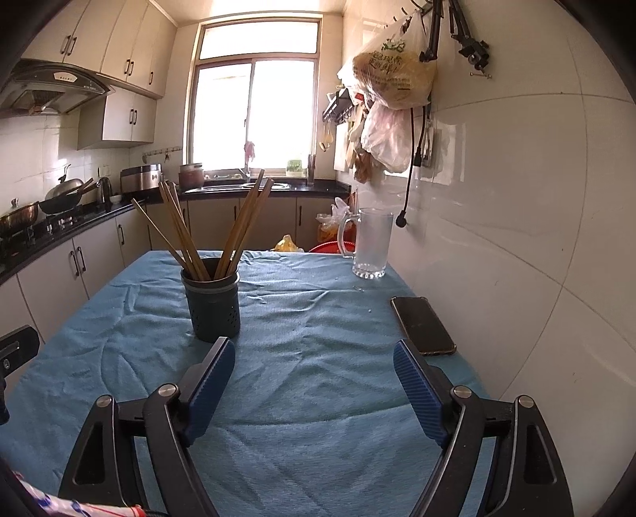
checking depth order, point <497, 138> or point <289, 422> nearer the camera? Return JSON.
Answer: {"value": "point <289, 422>"}
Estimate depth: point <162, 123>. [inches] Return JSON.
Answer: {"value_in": 61.2}
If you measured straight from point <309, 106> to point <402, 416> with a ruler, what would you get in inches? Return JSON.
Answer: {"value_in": 87.6}
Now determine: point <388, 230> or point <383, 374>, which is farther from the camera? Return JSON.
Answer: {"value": "point <388, 230>"}
